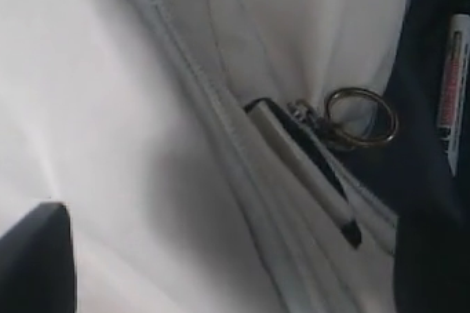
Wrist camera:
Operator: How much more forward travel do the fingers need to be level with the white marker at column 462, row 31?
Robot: 0.285m more.
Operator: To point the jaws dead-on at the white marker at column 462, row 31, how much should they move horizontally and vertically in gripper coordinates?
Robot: The gripper should go 0.139m to the right and 0.049m down.
